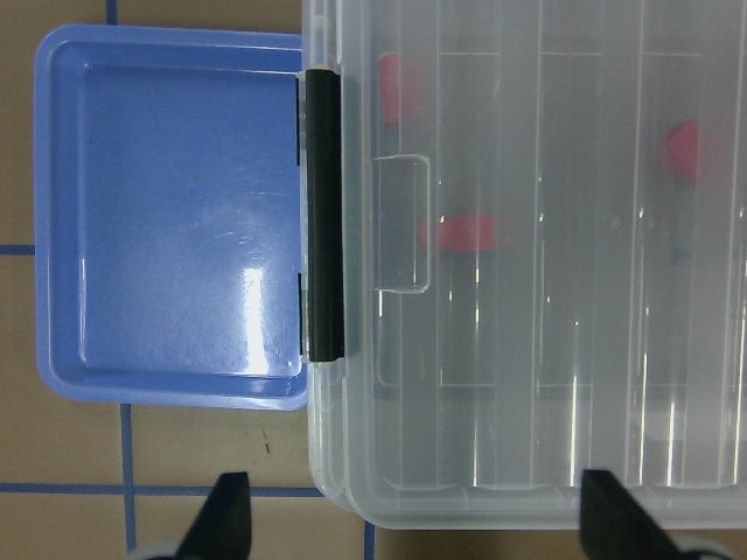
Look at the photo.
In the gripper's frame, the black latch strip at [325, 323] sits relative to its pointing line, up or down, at 13 mm up.
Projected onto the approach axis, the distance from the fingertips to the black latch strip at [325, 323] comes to 175 mm.
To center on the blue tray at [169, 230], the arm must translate left.
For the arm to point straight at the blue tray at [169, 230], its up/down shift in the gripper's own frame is 69 mm up.
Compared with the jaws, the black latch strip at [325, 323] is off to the left.
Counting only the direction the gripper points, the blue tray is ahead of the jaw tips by 351 mm.
